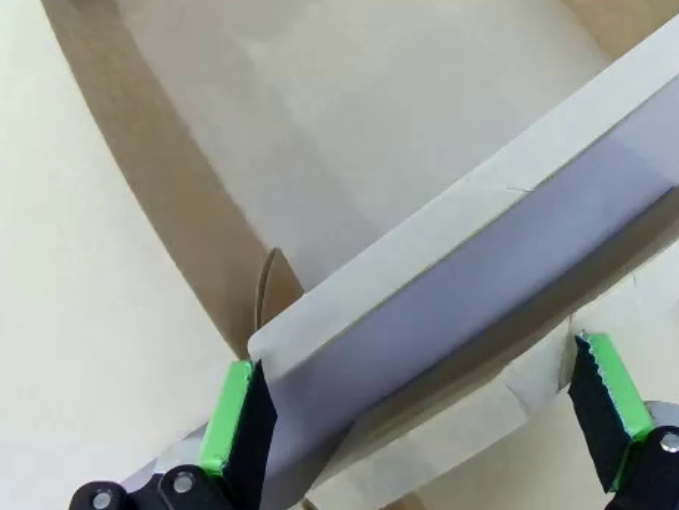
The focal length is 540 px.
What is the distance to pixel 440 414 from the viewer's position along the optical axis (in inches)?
5.47

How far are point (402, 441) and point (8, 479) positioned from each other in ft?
0.573

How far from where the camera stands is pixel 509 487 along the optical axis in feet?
0.759

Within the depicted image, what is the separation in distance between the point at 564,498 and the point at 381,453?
0.140 metres

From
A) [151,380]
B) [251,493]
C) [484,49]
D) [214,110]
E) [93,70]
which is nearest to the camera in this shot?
[251,493]

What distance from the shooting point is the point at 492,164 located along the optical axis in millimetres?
143

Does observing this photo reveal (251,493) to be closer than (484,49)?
Yes

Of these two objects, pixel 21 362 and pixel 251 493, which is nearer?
pixel 251 493

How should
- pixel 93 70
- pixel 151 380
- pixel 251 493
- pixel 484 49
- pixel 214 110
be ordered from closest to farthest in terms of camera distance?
pixel 251 493, pixel 151 380, pixel 93 70, pixel 484 49, pixel 214 110

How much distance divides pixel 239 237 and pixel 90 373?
0.090 meters

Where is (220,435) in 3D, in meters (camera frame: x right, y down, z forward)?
(-0.027, 0.040, 0.112)

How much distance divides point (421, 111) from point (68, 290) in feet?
0.562

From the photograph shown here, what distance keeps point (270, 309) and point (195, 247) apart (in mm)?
39

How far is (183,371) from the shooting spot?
6.80 inches

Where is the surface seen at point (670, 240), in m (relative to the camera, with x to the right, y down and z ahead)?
(0.092, -0.003, 0.130)

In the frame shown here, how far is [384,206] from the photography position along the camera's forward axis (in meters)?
0.244

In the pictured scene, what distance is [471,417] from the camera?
0.451ft

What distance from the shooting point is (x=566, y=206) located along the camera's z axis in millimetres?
228

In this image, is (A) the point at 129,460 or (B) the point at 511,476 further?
(B) the point at 511,476

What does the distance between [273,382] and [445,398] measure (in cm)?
5.1

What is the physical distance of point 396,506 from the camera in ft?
0.745

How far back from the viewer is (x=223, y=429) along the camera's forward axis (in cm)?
11.4

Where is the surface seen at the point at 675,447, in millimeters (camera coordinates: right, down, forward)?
(63, 38, 84)
